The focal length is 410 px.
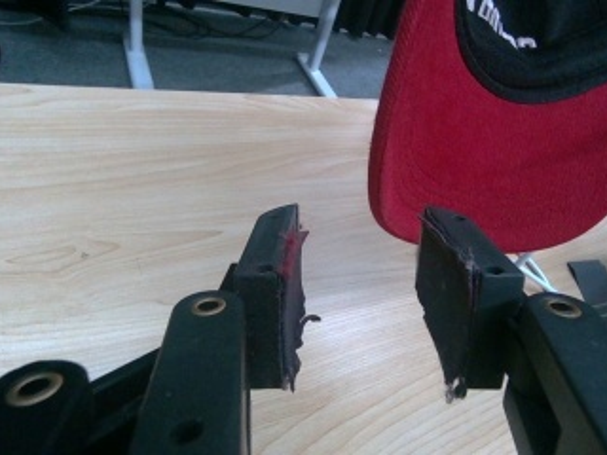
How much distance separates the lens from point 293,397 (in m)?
0.247

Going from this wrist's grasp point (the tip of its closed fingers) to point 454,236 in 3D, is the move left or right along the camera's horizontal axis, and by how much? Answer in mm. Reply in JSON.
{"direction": "right", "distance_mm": 18}

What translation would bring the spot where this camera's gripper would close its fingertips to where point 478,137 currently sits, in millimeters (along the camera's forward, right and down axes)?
(65, 61, -41)

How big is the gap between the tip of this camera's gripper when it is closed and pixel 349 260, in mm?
228

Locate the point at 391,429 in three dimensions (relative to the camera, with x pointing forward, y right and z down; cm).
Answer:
(24.8, 5.4, 12.4)

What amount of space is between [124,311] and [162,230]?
2.78 inches

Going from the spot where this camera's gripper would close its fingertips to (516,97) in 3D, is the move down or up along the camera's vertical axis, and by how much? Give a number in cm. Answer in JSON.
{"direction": "up", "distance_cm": 5.9}

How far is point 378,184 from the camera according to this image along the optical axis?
0.467ft

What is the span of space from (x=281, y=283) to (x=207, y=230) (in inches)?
9.91

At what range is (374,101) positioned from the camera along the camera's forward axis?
1.789ft

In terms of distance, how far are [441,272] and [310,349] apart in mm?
196

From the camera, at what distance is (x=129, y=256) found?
11.13 inches

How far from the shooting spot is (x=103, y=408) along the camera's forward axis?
0.062m

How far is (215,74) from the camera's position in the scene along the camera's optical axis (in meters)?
1.654

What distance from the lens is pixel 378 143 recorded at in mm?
139

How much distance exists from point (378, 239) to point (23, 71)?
1464mm

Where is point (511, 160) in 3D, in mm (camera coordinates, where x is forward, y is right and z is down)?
(185, 96, -31)

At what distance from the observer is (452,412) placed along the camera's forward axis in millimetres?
267

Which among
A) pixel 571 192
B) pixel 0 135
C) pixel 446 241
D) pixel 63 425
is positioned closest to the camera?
pixel 63 425

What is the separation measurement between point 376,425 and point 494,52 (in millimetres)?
213

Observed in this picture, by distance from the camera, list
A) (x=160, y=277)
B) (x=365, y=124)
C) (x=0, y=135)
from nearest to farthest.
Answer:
(x=160, y=277) < (x=0, y=135) < (x=365, y=124)

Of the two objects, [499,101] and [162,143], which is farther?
[162,143]

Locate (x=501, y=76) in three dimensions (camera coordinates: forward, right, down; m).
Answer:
(0.170, 0.084, -0.064)

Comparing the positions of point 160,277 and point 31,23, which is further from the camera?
point 31,23

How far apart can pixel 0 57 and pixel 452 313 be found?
5.655 feet

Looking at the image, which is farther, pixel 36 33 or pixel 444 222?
pixel 36 33

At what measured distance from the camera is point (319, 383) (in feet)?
0.841
